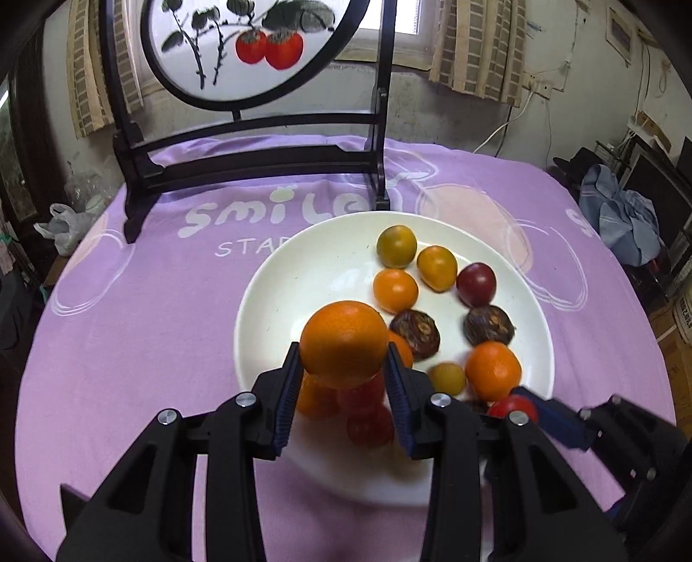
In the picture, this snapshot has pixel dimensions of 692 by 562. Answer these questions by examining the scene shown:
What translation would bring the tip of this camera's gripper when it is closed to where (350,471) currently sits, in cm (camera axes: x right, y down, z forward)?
(0.6, 7.9, 0.3)

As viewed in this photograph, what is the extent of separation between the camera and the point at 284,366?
3.86 inches

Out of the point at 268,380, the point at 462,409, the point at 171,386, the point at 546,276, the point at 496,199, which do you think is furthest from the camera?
the point at 496,199

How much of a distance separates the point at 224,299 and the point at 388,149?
355 mm

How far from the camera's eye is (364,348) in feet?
0.332

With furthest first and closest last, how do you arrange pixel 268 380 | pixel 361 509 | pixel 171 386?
pixel 171 386 > pixel 361 509 > pixel 268 380

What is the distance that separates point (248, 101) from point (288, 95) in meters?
0.662

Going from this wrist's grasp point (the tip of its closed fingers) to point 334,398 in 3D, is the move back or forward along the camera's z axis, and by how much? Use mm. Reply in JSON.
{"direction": "forward", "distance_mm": 22}

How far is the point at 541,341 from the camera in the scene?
17.9 centimetres

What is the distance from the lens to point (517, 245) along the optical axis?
0.272 meters

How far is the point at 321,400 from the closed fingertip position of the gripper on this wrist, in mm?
42

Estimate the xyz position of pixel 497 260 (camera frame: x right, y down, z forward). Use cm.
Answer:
(15.5, -2.5, 23.3)

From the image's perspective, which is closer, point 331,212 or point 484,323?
point 484,323

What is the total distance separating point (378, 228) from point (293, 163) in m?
0.149

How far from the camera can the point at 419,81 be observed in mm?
694

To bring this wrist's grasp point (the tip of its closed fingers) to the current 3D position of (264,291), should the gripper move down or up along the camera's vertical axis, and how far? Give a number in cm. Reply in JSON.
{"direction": "up", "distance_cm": 3.0}

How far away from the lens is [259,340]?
187 mm

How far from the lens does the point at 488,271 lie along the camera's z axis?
0.207 meters

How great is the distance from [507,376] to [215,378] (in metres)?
0.214

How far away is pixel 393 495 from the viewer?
4.52 inches

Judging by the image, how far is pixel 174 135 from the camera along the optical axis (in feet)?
0.820

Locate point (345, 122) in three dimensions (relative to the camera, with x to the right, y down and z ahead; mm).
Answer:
(4, -191, 271)

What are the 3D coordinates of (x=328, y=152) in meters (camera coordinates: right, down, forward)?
(-0.017, -0.167, 0.306)

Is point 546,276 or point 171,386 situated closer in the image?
point 171,386

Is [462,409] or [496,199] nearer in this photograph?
[462,409]

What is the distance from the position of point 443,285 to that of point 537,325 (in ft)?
0.325

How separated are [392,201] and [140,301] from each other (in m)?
0.323
